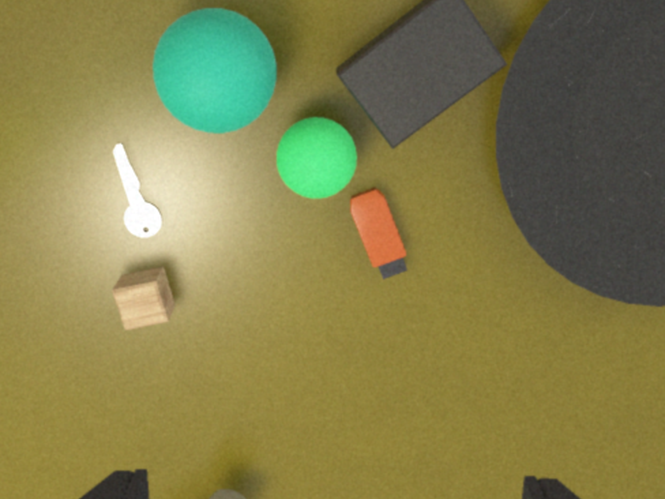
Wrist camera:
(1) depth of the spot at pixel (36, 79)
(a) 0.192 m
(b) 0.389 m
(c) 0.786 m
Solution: (b) 0.389 m
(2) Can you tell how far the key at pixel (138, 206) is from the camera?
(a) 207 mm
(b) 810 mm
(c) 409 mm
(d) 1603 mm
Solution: (c) 409 mm
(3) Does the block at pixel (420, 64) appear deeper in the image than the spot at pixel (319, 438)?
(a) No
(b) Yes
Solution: (a) No
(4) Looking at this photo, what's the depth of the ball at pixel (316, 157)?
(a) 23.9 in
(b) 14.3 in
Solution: (b) 14.3 in
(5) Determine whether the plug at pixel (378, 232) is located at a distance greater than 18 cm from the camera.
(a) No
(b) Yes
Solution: (b) Yes
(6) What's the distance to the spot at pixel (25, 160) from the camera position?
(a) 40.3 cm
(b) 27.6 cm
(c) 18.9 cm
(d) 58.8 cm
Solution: (a) 40.3 cm
